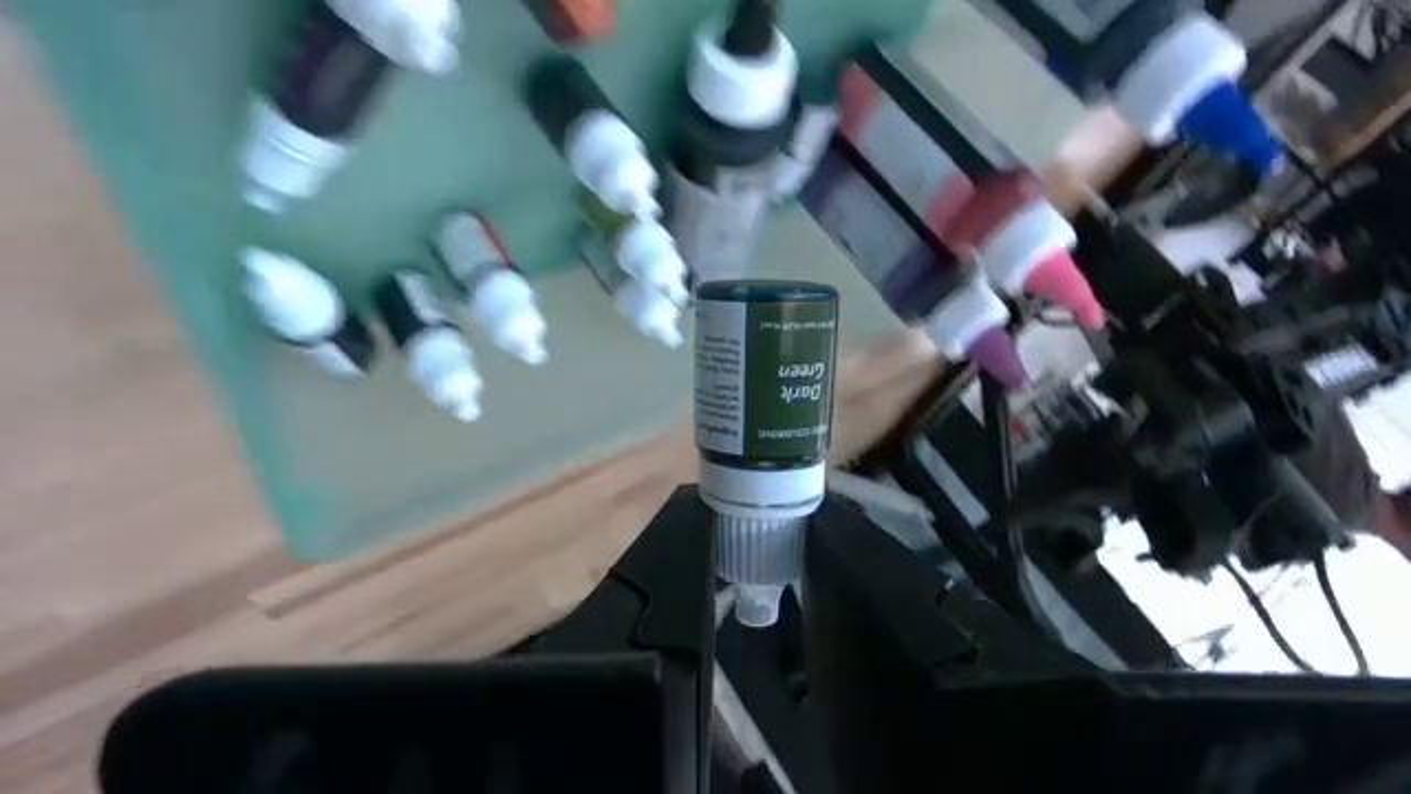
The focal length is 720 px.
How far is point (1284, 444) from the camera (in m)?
0.489
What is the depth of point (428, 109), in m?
0.177
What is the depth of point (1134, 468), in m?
0.478
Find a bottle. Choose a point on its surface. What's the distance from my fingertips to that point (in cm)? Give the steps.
Where the fingertips would meet: at (777, 529), depth ~ 11.0 cm
Bottle: at (501, 307), depth ~ 20.2 cm
Ahead = object depth - fingertip depth = 20.2 - 11.0 = 9.2 cm
Right of the fingertips ~ -7.0 cm
Down from the fingertips ~ -4.6 cm
Total distance = sqrt(ahead**2 + right**2 + down**2) = sqrt(9.2**2 + (-7.0)**2 + (-4.6)**2) = 12.4 cm
